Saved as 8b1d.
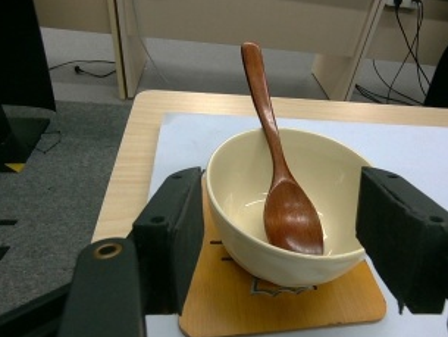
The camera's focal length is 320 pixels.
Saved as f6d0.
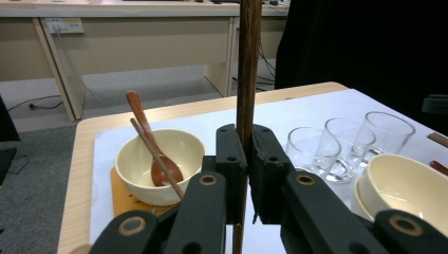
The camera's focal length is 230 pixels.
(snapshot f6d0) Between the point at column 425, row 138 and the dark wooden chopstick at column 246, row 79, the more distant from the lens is the point at column 425, row 138.
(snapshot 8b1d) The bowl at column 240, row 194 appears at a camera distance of 247 millimetres.
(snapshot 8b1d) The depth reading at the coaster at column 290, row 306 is 204 millimetres.
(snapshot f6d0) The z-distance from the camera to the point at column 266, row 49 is 1934 millimetres.
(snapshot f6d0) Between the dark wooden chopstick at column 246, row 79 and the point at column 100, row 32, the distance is 1633 millimetres.
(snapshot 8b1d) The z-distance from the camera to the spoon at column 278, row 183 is 228 millimetres.
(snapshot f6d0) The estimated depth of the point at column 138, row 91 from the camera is 2089 millimetres.
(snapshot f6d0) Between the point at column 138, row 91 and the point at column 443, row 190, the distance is 2126 millimetres.
